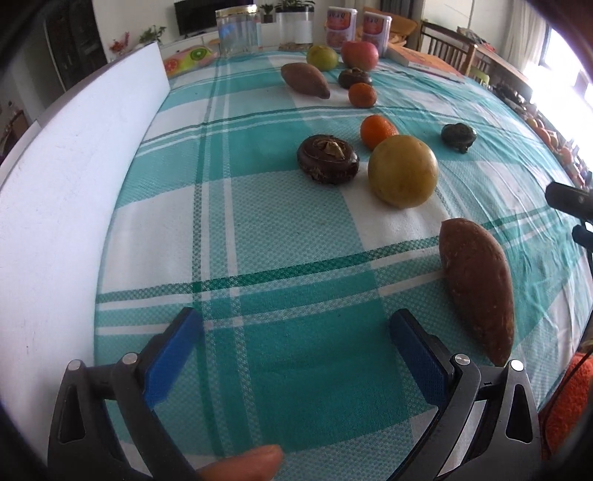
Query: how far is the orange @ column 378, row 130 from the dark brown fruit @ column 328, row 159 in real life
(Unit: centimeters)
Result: 6 centimeters
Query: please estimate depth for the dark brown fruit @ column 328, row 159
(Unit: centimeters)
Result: 14 centimeters
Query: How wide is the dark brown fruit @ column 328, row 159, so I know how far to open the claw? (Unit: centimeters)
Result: 4 centimeters
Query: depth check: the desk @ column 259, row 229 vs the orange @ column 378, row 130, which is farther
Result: the orange
